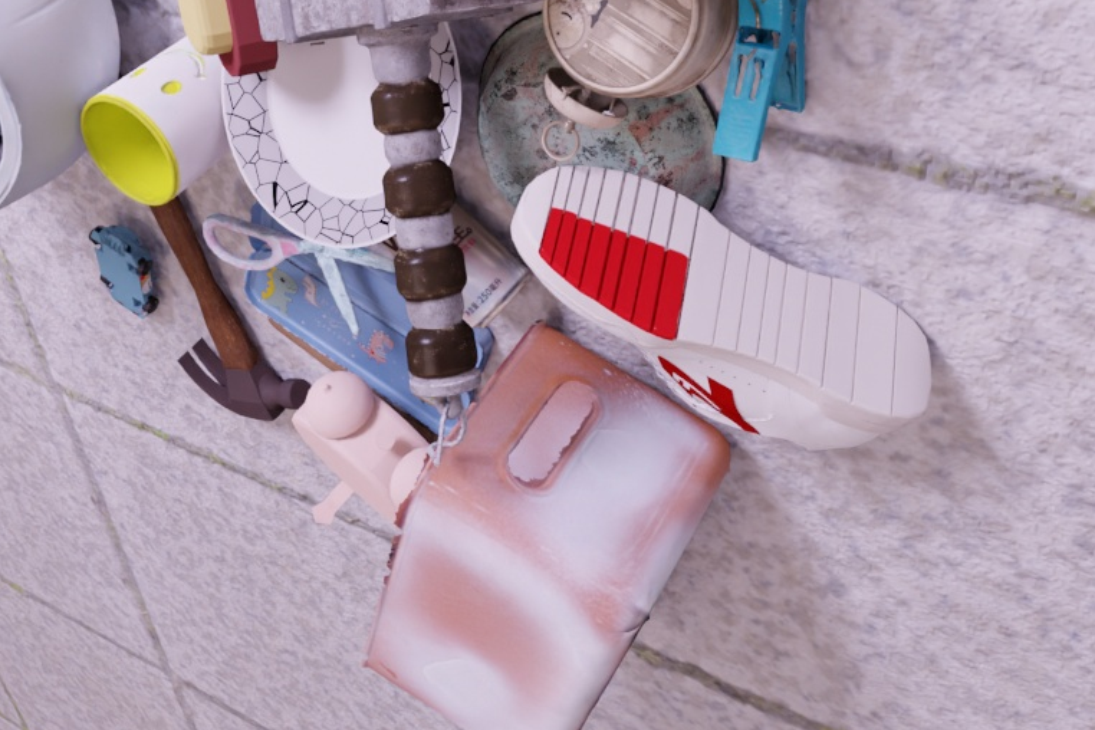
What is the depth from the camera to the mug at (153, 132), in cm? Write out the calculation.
Edges: (90, 157), (223, 68)
Real size across the view ≈ 10.7 cm
Size in pixels = sqrt((223 - 90)^2 + (157 - 68)^2) = 160 px
Focal length ≈ 1320 px
Depth = focal length * real size / size in pixels = 1320 * 10.7 / 160 = 88.3 cm
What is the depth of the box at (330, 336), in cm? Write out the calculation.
Edges: (245, 277), (437, 416)
Real size across the view ≈ 17.5 cm
Size in pixels = sqrt((437 - 245)^2 + (416 - 277)^2) = 237 px
Depth = focal length * real size / size in pixels = 1320 * 17.5 / 237 = 97.5 cm
